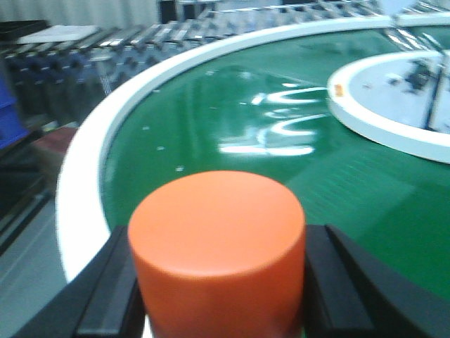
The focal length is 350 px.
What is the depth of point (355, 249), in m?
0.098
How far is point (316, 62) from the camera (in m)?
1.111
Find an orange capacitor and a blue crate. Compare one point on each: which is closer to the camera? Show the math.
Orange capacitor: pixel (216, 236), depth ≈ 8.6 cm
Blue crate: pixel (13, 132), depth ≈ 151.2 cm
Depths: 8.6 < 151.2
Answer: orange capacitor
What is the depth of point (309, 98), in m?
0.869
